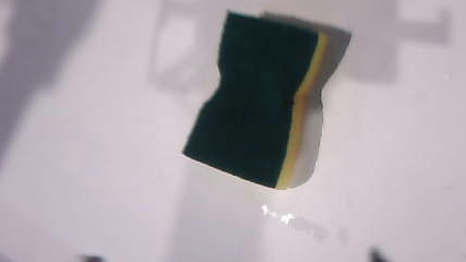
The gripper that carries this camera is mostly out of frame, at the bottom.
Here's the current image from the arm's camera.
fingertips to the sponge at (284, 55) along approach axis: 203 mm
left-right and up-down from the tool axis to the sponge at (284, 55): right 5 mm and down 76 mm
